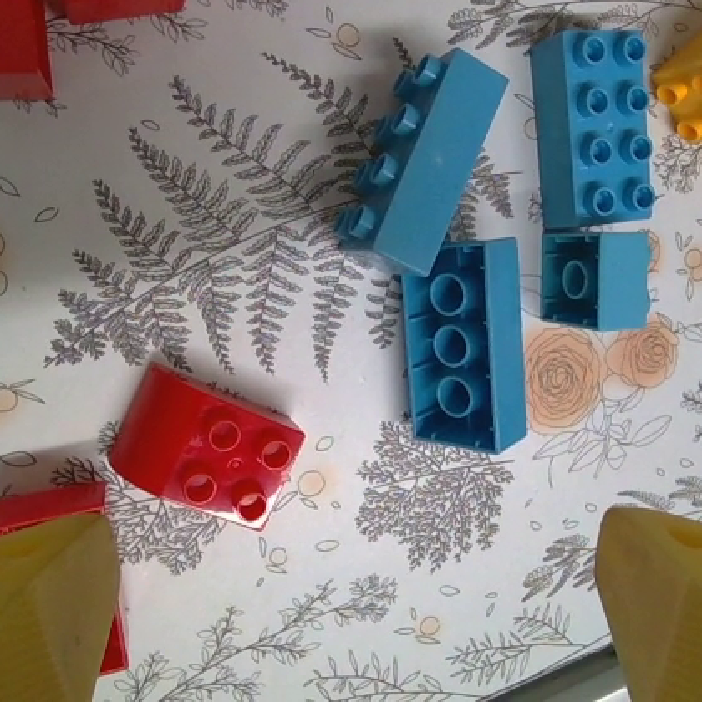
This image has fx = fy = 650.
If I put my fingers on the left side of the small blue plastic brick located at (x=463, y=310), from the camera's view, are they between the small blue plastic brick located at (x=463, y=310) and the blue lego located at (x=590, y=87)?
=> No
If the robot finishes with the small blue plastic brick located at (x=463, y=310) and moves on to the blue lego located at (x=590, y=87), is its sideways motion in the image to the left or right?
=> Right
